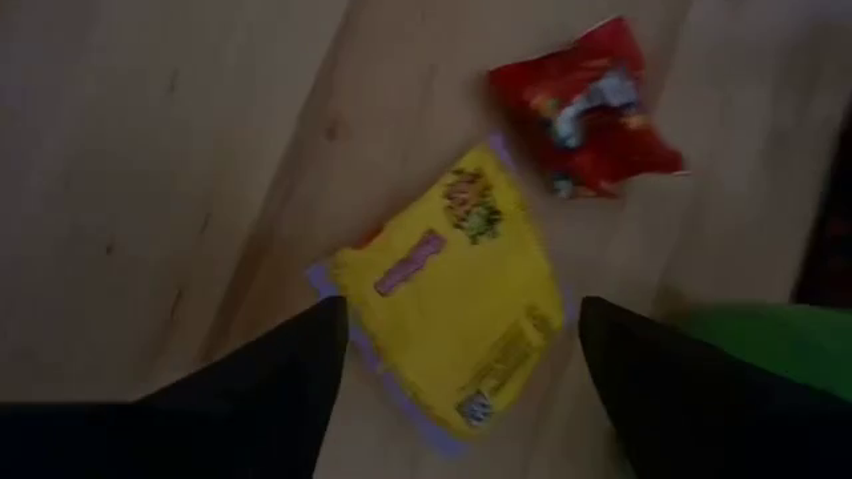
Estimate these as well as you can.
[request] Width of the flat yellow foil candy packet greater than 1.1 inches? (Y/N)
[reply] Y
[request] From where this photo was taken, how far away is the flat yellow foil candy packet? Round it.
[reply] 5 inches
